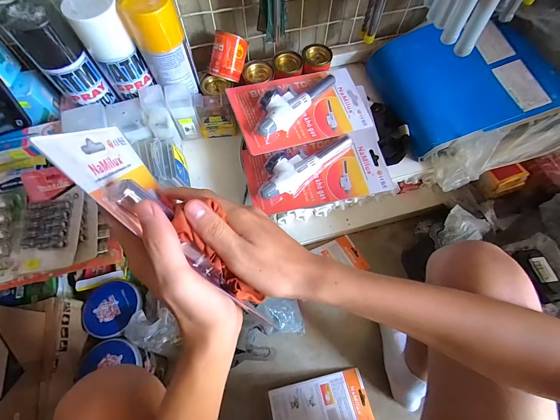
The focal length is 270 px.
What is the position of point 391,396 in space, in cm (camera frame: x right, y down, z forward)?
(26.0, 43.6, 64.0)

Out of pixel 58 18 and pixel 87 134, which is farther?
pixel 58 18

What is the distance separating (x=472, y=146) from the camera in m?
0.449

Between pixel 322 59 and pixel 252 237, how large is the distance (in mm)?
421

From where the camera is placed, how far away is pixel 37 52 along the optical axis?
13.44 inches

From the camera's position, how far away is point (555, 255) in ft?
1.888

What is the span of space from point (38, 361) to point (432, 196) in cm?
96.0

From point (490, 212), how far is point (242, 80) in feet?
2.018

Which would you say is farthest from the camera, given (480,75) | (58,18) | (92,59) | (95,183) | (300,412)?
(300,412)

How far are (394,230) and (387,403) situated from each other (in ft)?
1.428

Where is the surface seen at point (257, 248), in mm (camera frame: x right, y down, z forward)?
(-19, 33, 229)

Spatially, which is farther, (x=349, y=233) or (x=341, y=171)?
(x=349, y=233)

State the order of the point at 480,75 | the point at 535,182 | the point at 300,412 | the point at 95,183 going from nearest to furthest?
1. the point at 95,183
2. the point at 480,75
3. the point at 300,412
4. the point at 535,182

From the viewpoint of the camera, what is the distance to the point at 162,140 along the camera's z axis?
0.434 m

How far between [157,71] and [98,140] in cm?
23.4

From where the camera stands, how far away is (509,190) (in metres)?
0.679

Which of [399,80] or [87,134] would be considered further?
[399,80]

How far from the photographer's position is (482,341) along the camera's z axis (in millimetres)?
217

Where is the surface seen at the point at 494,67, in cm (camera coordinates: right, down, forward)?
(38.9, -25.7, 49.5)

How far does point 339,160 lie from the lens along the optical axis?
0.448 meters

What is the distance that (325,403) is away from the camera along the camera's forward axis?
2.023 ft

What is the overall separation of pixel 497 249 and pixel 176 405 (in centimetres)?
35.4

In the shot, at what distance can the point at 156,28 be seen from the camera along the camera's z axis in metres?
0.350
